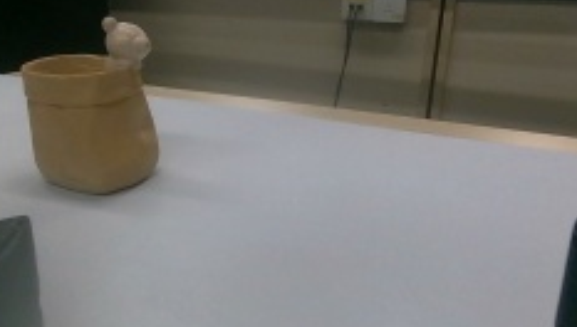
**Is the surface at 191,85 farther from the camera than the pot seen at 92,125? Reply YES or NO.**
YES

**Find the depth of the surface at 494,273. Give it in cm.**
It's about 27.1 centimeters away.

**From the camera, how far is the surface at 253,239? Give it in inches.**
About 11.7 inches.

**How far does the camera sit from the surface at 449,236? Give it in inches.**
Roughly 12.0 inches from the viewpoint.

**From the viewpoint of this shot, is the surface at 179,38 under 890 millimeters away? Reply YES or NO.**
NO

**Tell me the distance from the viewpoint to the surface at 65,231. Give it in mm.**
300 millimeters, roughly.

